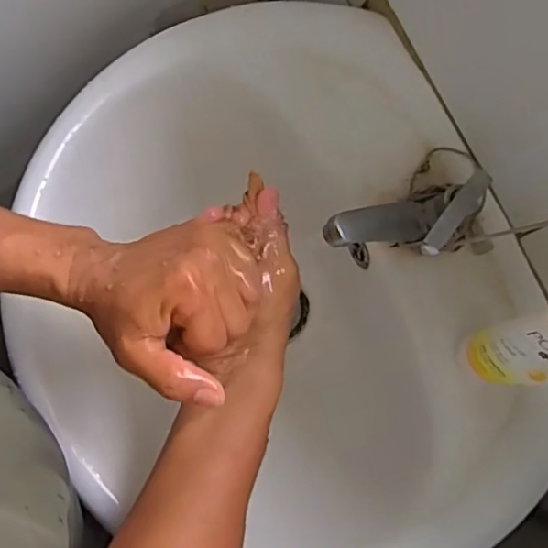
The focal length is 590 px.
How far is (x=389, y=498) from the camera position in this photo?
461 millimetres

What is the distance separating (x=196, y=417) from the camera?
1.221ft

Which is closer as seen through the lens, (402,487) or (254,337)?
(254,337)

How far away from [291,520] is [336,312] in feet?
0.66

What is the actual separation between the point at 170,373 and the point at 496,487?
26.8 cm

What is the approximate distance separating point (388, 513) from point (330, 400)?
0.12 metres

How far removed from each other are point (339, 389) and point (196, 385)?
0.920 ft

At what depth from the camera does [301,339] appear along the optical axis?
1.953 feet

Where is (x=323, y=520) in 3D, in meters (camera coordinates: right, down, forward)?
(0.039, 0.197, 0.467)

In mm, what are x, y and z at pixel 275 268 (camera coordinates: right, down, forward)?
(0, -3, 393)

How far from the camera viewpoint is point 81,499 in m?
0.41

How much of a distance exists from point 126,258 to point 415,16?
0.45m

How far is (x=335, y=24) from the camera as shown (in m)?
0.50

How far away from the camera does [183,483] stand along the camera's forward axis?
349 millimetres

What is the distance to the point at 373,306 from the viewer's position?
1.873ft

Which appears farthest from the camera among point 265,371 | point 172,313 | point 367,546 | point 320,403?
point 320,403

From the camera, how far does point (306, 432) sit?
1.780 ft

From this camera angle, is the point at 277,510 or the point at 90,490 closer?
the point at 90,490

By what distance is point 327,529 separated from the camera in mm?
459

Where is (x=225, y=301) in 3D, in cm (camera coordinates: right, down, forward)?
(-2.7, 1.5, 32.8)

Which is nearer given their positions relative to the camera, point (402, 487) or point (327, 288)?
point (402, 487)

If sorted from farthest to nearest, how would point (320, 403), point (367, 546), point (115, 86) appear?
1. point (320, 403)
2. point (115, 86)
3. point (367, 546)

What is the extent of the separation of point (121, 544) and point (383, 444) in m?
0.24
